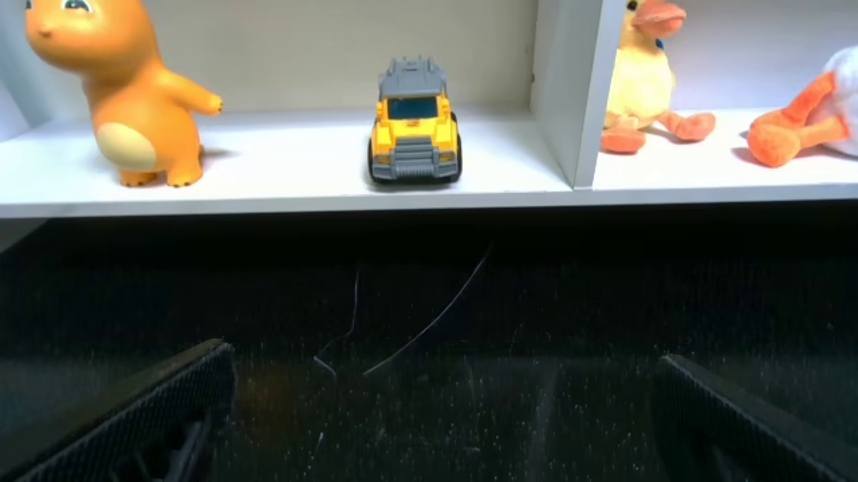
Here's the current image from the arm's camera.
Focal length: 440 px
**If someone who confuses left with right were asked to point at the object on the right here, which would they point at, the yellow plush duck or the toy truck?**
The toy truck

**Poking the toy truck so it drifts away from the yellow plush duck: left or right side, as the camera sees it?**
Right

